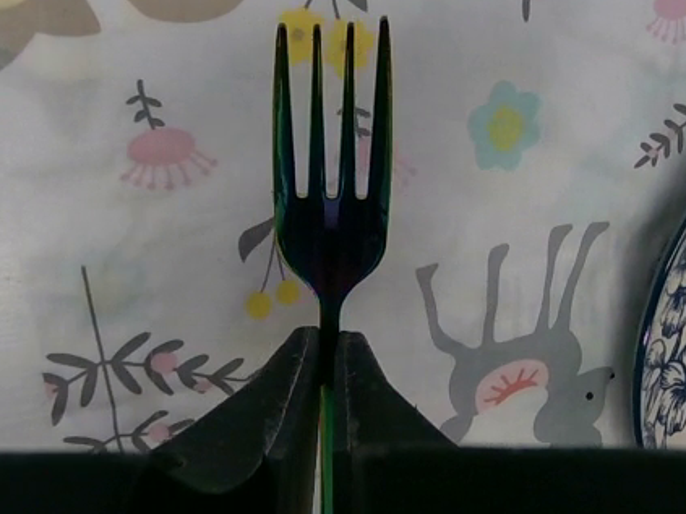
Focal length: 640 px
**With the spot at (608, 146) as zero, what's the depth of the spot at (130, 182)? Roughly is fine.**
roughly -3 cm

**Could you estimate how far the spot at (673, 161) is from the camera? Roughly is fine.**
roughly 21 cm

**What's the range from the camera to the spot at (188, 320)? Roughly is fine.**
roughly 19 cm

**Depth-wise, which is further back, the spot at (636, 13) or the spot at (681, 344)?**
the spot at (681, 344)

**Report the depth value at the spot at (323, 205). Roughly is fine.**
roughly 13 cm

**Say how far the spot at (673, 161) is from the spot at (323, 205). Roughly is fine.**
roughly 14 cm

